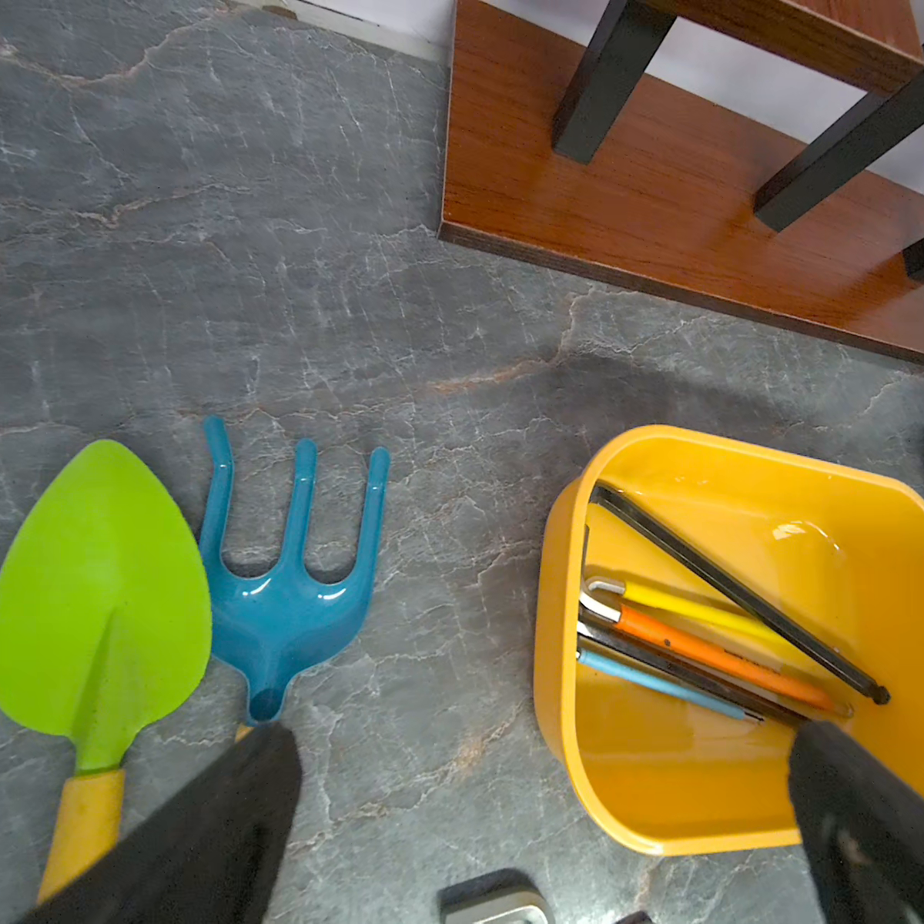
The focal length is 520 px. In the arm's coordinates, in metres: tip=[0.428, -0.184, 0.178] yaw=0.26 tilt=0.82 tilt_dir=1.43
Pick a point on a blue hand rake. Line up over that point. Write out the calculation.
Blue hand rake: at (290, 621)
Going straight down, the gripper lands at: (400, 667)
Gap right in the image ≈ -0.048 m
Gap up in the image ≈ 0.020 m
Image right, in the arm's axes = (cos(yaw), sin(yaw)) = (cos(0.26), sin(0.26)) = (0.966, 0.257)
Image up, in the arm's axes = (-sin(yaw), cos(yaw)) = (-0.257, 0.966)
Move = gap right * image right + gap up * image up = -0.048 * (0.966, 0.257) + 0.020 * (-0.257, 0.966) = (-0.052, 0.007) m
Target = tip + move = (0.428, -0.184) + (-0.052, 0.007) = (0.376, -0.177) m
Distance to move = sqrt((-0.052)^2 + 0.007^2) = 0.052 m
Already lined up (within 0.02 m)? 0.052 >= 0.02, so no
